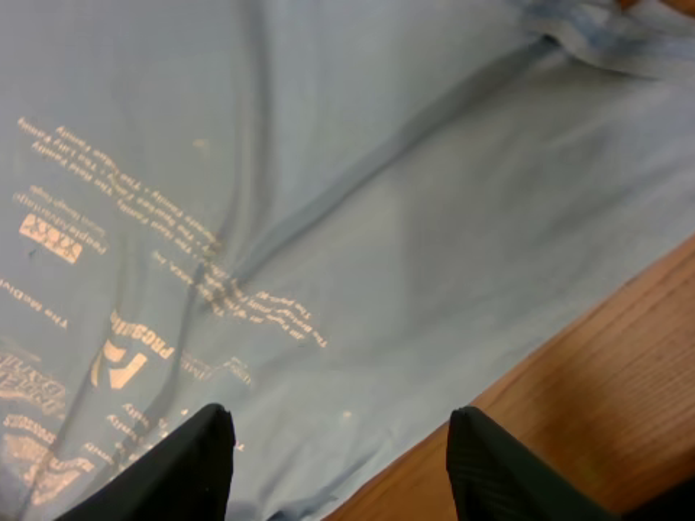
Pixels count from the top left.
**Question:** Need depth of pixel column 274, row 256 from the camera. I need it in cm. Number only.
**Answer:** 28.5

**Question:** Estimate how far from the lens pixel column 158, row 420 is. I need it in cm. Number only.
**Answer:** 35.5

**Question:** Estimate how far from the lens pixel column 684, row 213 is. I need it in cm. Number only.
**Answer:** 24.2

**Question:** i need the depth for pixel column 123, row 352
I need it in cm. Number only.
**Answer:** 33.5

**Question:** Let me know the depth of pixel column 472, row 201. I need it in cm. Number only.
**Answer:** 25.5

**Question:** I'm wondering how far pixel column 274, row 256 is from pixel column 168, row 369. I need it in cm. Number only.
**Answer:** 12.7

